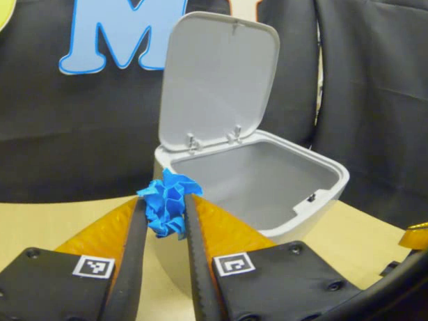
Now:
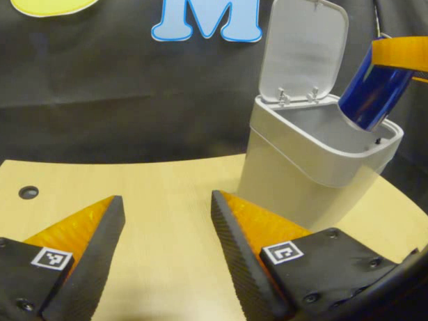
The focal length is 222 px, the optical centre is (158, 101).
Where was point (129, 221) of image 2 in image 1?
hidden
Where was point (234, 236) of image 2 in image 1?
on the gripper
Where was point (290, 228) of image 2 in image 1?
on the gripper
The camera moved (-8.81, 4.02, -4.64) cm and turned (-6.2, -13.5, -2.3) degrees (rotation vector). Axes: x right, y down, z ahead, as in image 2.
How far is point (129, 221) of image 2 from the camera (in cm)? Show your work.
Same point in image 1: hidden, so can't triangulate
Depth by eye ≈ 35.4 cm
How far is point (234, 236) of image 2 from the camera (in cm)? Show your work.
Same point in image 1: it moves with the camera, so can't triangulate
Depth by eye ≈ 8.2 cm
